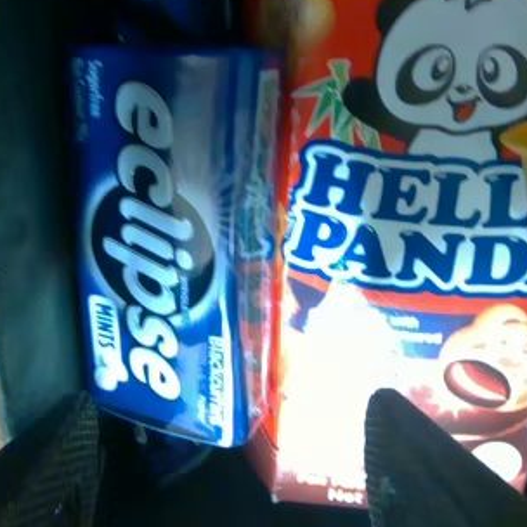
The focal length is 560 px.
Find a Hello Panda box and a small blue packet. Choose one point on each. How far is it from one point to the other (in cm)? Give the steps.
Hello Panda box: at (458, 25), depth ≈ 9.4 cm
Small blue packet: at (177, 106), depth ≈ 9.4 cm
Difference across the image ≈ 4.9 cm
Depth difference = 9.4 - 9.4 = 0.0 cm
Straight-line distance = √(difference across the image² + depth difference²) = √(4.9² + 0.0²) = 4.9 cm
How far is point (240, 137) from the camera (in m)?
0.097
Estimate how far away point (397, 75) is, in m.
0.098
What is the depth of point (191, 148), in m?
0.096
